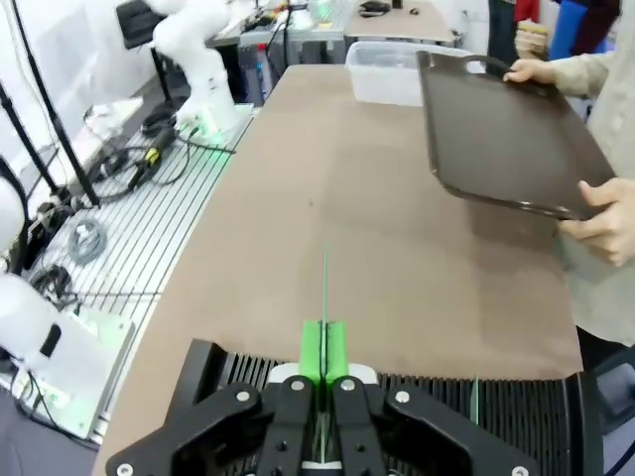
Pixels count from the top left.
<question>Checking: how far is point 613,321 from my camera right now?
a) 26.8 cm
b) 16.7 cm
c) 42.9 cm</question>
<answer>c)</answer>
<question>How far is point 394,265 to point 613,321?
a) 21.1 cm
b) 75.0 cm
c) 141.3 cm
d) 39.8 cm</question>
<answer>d)</answer>
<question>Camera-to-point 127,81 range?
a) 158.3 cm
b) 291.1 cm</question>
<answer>b)</answer>
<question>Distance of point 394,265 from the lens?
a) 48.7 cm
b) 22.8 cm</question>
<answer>a)</answer>
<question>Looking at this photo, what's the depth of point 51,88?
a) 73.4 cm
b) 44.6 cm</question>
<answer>a)</answer>
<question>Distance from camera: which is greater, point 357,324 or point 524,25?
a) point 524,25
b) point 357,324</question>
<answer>a)</answer>
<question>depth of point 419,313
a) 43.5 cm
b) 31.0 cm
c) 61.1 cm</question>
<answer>a)</answer>
